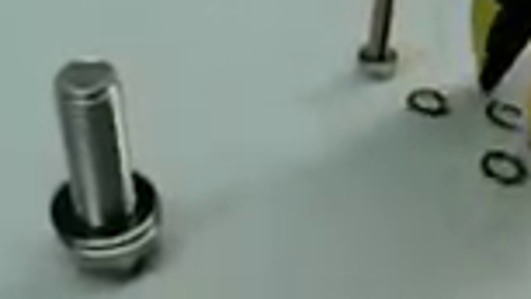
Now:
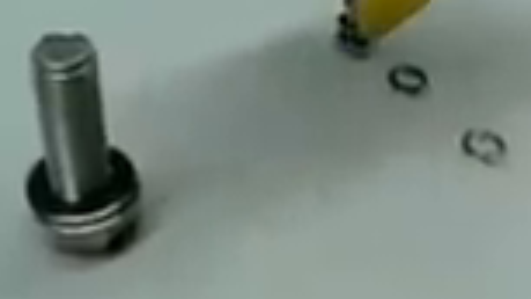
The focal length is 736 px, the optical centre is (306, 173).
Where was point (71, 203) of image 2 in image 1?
[95, 227]
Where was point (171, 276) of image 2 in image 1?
[190, 297]
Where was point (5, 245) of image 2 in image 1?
[26, 267]
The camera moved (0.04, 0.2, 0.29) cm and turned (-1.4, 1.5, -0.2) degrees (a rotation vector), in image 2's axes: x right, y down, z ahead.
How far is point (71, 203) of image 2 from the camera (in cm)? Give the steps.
In image 1: (95, 227)
Lens distortion: too large to triangulate
Depth by eye ≈ 21.8 cm
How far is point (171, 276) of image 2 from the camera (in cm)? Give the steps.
In image 1: (190, 297)
Lens distortion: small
With the camera's turn undone = (190, 297) rotated by (1.4, -1.5, 0.2) degrees = (170, 279)
Parallax in y = 279 − 276 = 3 px, too small to triangulate
Depth by eye ≈ 22.5 cm
